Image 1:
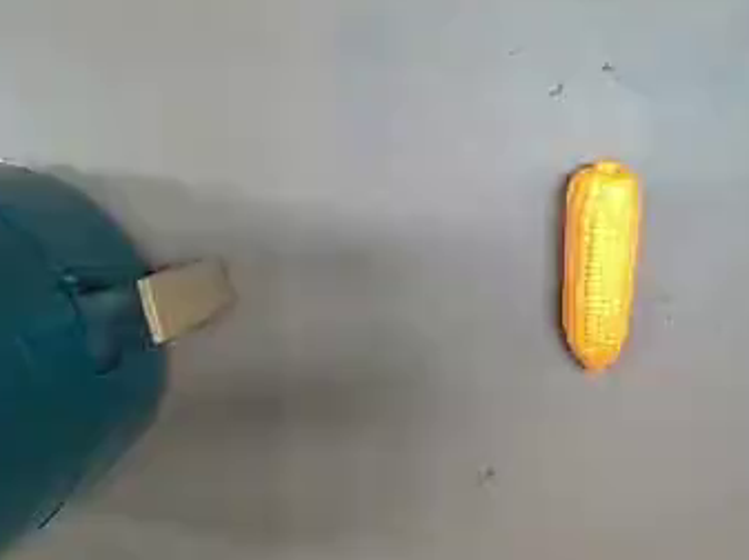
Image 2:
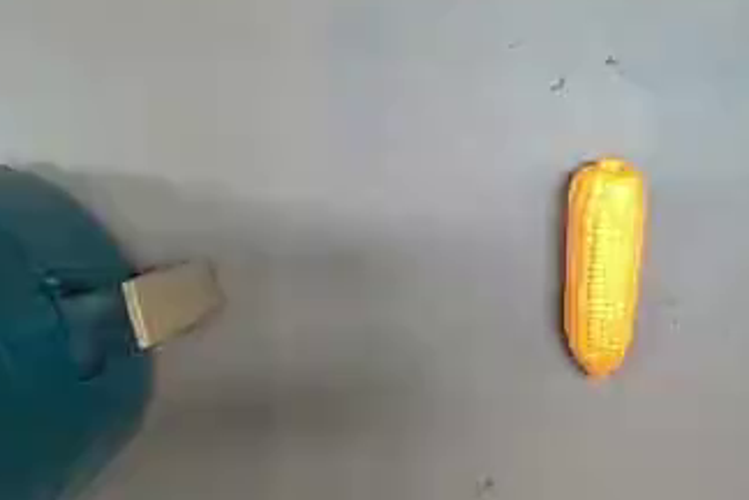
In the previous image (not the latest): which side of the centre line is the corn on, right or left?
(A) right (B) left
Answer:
(A) right
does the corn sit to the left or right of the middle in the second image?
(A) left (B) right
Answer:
(B) right
